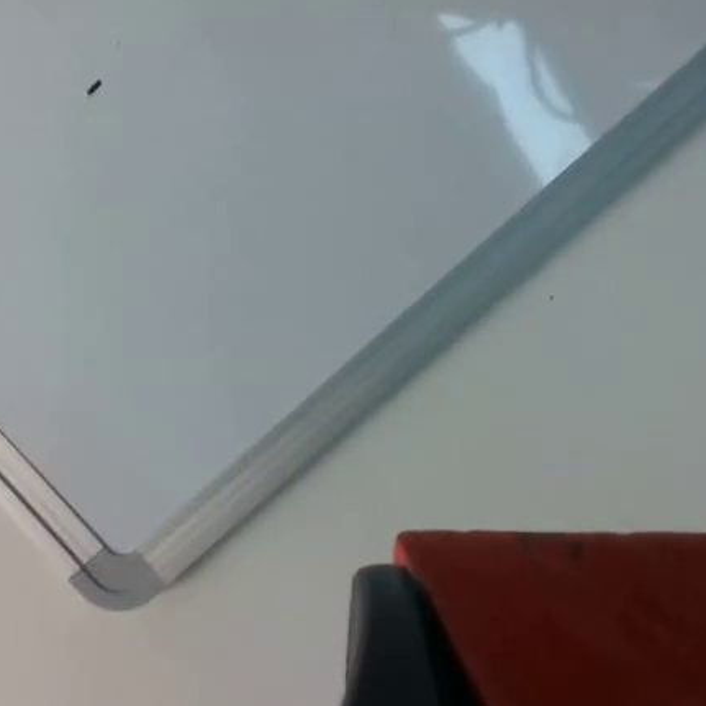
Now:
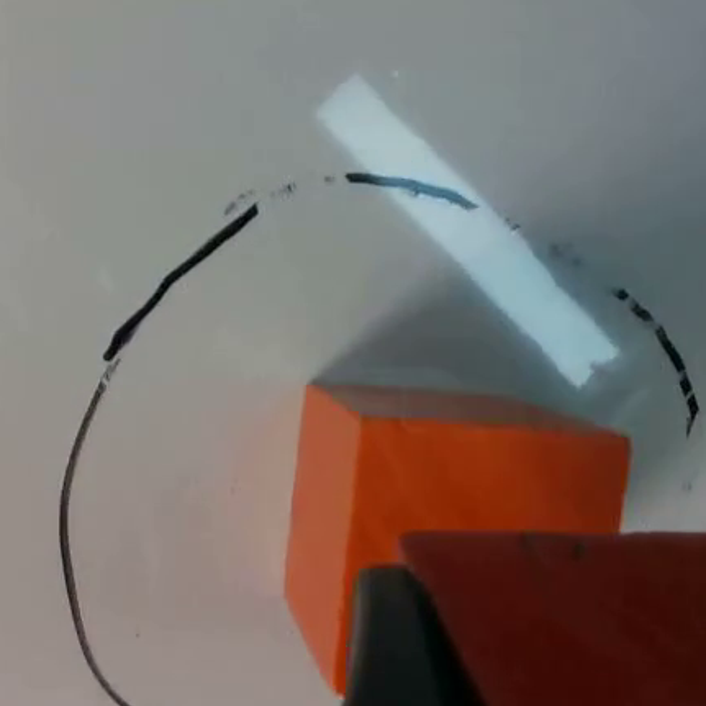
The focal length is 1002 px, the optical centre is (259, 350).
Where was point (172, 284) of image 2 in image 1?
out of view
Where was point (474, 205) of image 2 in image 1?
out of view
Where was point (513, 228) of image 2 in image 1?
out of view
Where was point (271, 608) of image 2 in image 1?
out of view
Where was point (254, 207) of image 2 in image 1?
out of view
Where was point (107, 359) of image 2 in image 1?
out of view
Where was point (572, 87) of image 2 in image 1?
out of view
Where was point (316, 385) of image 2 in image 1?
out of view
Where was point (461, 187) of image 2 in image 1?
out of view
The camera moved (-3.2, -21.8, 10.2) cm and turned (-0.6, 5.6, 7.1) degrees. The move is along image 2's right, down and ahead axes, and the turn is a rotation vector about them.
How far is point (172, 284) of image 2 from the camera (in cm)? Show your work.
In image 1: out of view, so can't triangulate
Depth ~ 21.5 cm
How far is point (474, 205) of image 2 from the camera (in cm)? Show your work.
In image 1: out of view, so can't triangulate
Depth ~ 22.3 cm
